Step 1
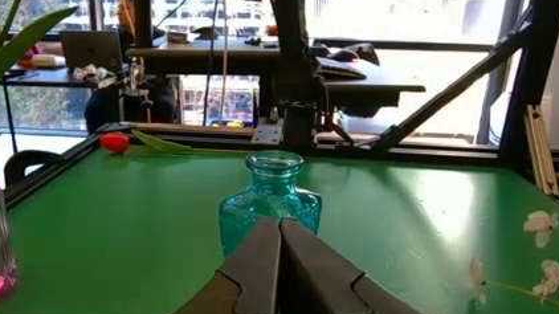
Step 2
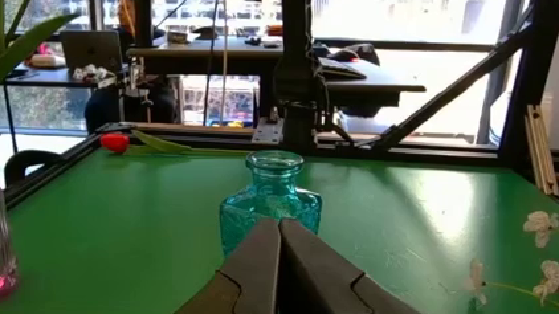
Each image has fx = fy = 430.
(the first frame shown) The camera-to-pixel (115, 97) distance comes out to 230.7 cm.
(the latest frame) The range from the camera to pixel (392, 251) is 48.2 cm.
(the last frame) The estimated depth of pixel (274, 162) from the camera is 34.9 cm.
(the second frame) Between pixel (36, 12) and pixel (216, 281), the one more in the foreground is pixel (216, 281).
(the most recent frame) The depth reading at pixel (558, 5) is 68.4 cm.
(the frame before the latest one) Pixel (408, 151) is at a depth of 77.2 cm.
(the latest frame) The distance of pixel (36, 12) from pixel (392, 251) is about 364.3 cm.
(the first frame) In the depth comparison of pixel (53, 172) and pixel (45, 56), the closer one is pixel (53, 172).
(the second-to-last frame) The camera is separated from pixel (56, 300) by 35.2 cm.
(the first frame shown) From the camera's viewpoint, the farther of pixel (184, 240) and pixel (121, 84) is pixel (121, 84).
